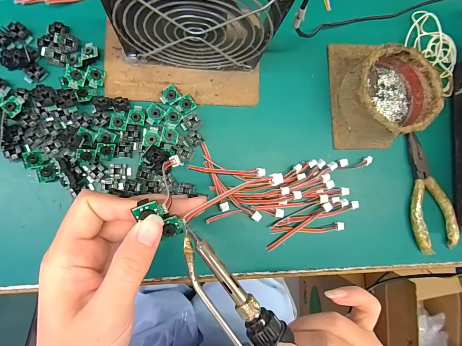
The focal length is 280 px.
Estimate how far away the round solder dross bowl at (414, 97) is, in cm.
27.1
